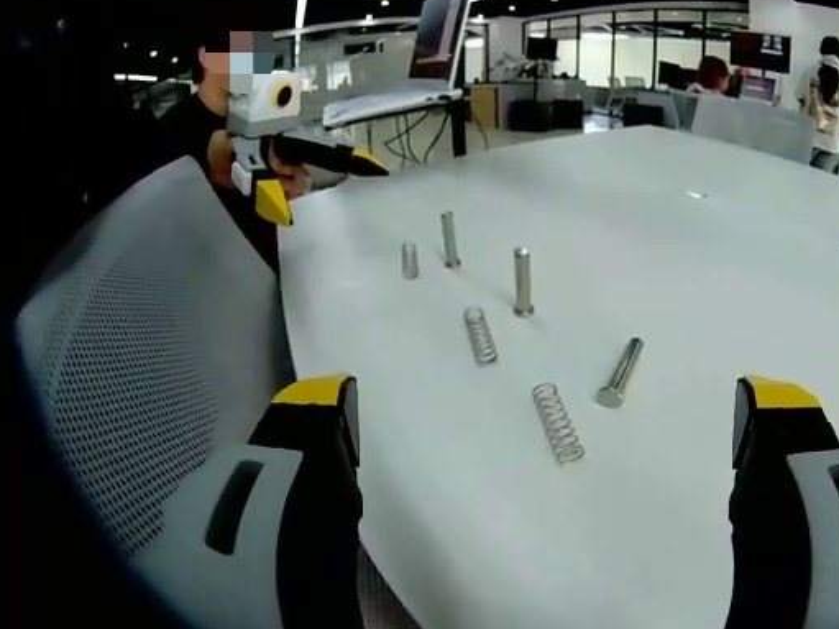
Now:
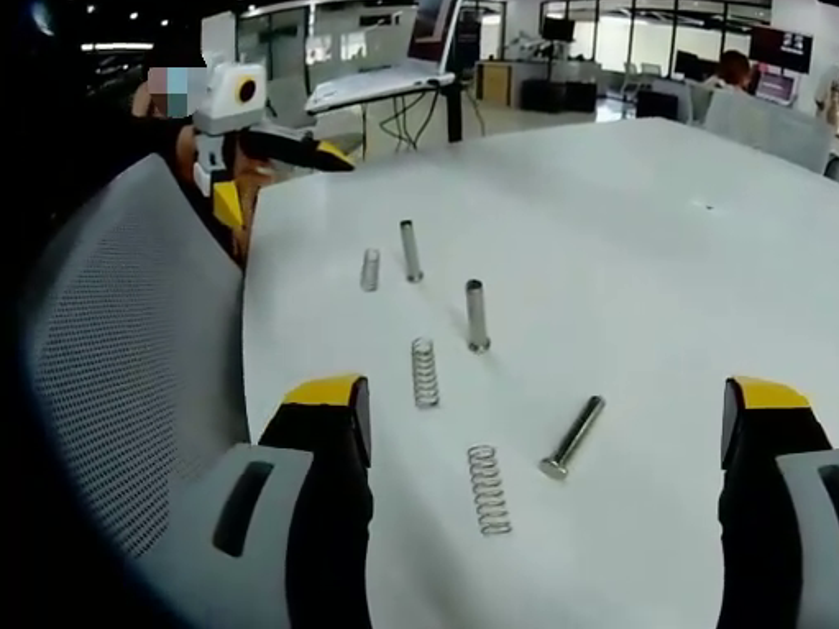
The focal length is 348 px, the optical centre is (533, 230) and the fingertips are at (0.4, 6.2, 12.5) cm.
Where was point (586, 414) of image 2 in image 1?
[629, 352]
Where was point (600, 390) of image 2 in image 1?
[636, 333]
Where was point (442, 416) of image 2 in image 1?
[501, 368]
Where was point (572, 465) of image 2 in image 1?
[626, 393]
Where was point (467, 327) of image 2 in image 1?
[513, 294]
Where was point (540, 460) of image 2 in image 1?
[598, 391]
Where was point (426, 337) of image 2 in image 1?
[476, 306]
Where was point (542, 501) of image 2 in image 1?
[603, 427]
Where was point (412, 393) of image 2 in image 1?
[471, 352]
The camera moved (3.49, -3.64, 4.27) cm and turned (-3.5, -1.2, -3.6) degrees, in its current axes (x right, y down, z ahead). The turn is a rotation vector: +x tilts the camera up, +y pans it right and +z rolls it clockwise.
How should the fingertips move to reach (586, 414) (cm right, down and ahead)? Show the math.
Match in image 1: (629, 352)
Lens distortion: too large to triangulate
Depth ≈ 19.3 cm
Right of the camera ≈ 3.3 cm
Down from the camera ≈ 11.4 cm
Offset = (right, down, depth) − fingertips = (3.3, 11.4, 19.3) − (0.4, 6.2, 12.5) = (2.9, 5.2, 6.8) cm
Would the fingertips close on that exact spot? no
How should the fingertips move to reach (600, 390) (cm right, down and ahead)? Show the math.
Match in image 1: (636, 333)
Lens distortion: small
With the camera's turn undone = (636, 333) rotated by (3.5, 1.2, 3.6) degrees = (636, 317)
Disparity in y = 317 − 390 = -73 px
Pixels from centre = 317 − 230 = 87 px
Depth = (focal length × move down − pixels from centre × move ahead) / disparity = (348 × (-3.64) − 87 × 4.27) / (-73) = (-1266.72 − 371.49) / (-73) = -1638.21 / (-73) = 22.4 cm
Right of the camera ≈ 4.7 cm
Down from the camera ≈ 11.2 cm
Offset = (right, down, depth) − fingertips = (4.7, 11.2, 22.4) − (0.4, 6.2, 12.5) = (4.3, 5.0, 9.9) cm
Would the fingertips close on that exact spot? no
